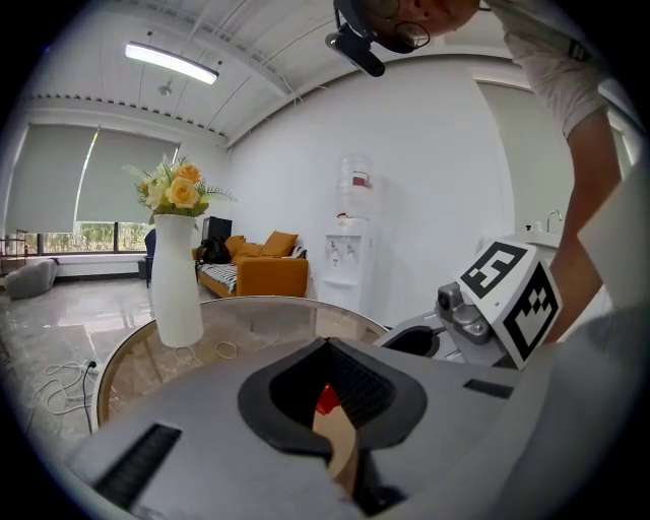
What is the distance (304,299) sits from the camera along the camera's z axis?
576mm

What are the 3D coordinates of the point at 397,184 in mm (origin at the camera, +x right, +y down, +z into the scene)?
(553, -579, 1046)

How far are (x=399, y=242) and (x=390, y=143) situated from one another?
0.846 metres

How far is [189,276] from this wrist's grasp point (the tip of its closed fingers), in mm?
280

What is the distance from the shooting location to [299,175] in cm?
158.8

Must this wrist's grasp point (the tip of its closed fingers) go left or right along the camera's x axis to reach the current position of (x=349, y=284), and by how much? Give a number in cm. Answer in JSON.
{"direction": "right", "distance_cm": 13.9}

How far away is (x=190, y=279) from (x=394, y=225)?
1.176 meters

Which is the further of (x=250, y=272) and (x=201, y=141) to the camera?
(x=201, y=141)

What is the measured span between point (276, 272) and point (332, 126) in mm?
1619

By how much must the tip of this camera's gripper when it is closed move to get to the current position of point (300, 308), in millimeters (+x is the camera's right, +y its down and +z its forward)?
(-103, 129, 444)

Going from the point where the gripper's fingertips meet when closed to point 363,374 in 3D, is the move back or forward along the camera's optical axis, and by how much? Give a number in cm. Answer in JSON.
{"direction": "back", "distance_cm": 4.1}

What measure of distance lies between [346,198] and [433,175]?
68.0 cm

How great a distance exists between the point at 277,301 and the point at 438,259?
3.388ft

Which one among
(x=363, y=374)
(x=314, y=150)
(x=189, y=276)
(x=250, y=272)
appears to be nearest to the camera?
(x=363, y=374)

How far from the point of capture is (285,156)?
171.8 cm

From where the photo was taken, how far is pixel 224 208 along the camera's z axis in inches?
106.25

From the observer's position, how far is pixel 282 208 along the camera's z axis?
171.9 cm

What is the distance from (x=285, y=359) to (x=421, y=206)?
1219 mm

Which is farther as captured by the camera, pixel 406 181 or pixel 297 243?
pixel 297 243

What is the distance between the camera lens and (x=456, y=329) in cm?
10.5

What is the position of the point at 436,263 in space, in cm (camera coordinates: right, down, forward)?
(76.3, 2.8, 92.5)

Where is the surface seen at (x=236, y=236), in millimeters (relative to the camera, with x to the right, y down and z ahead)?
(-1403, -369, 2196)

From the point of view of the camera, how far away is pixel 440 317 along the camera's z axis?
136 millimetres

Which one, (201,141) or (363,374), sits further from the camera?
(201,141)

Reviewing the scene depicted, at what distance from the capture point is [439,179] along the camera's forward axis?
0.879 metres

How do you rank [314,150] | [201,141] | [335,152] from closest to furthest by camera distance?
1. [335,152]
2. [314,150]
3. [201,141]

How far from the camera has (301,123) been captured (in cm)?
159.0
